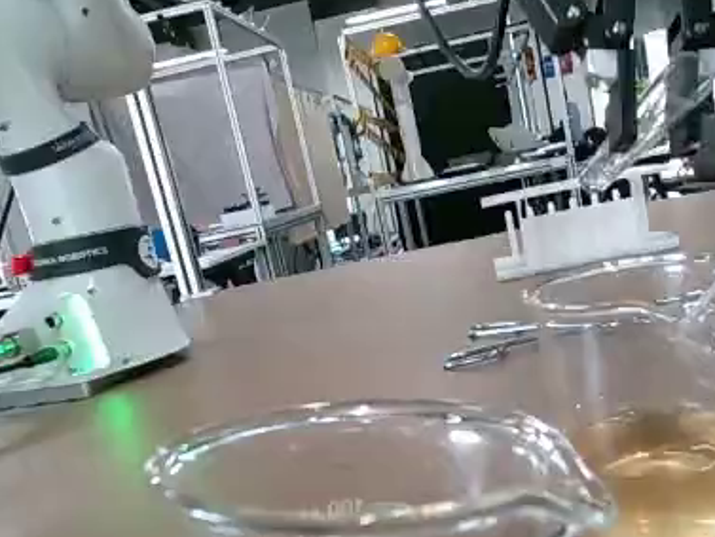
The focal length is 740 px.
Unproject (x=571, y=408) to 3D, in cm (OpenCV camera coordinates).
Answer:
(7.3, 4.8, 24.3)

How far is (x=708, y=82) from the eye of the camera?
318 mm

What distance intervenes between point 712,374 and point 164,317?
67.7 cm

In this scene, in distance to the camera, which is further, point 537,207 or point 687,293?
point 537,207

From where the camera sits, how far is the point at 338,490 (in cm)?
15.1

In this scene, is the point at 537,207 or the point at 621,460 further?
the point at 537,207

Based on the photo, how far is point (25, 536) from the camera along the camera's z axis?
0.413 metres

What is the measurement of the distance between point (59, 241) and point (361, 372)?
1.168 ft

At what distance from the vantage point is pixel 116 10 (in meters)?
0.793

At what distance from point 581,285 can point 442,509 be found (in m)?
0.172

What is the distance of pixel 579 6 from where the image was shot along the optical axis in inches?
12.78

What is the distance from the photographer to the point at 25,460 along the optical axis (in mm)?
565

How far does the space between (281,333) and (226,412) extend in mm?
273

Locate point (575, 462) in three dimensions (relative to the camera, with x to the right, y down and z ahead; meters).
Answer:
(0.043, 0.038, 0.140)

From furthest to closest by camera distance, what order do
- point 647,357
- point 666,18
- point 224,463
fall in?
point 666,18 → point 647,357 → point 224,463

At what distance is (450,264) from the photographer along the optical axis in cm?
108.3

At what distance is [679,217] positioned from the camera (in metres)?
1.036
